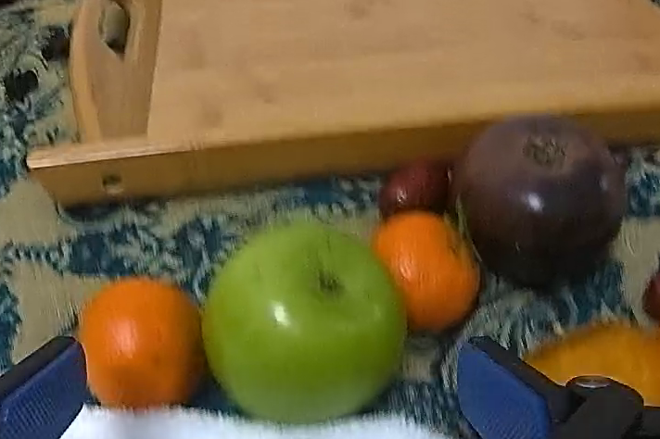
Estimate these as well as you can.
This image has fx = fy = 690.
**Question:** How wide do my fingers need to spread to hold the green apple?
A: 224 mm
B: 112 mm
C: 56 mm
**Answer:** C: 56 mm

**Question:** Which of the wooden tray and the green apple is at the front, depth-wise?
A: the wooden tray
B: the green apple
**Answer:** B: the green apple

